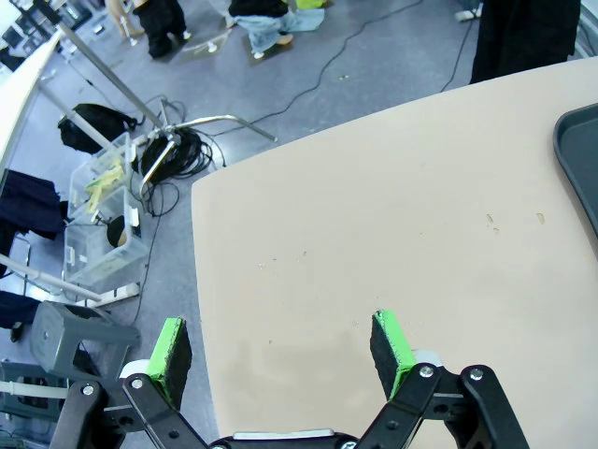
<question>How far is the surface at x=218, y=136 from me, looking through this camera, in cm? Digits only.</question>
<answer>179.7</answer>
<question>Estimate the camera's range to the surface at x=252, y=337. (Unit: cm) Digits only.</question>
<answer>35.0</answer>
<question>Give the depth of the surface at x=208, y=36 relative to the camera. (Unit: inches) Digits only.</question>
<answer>89.7</answer>
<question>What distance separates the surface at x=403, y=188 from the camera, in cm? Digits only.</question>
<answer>34.5</answer>
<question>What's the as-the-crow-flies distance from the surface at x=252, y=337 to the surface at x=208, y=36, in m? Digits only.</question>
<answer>2.596</answer>
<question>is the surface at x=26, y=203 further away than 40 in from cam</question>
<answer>Yep</answer>
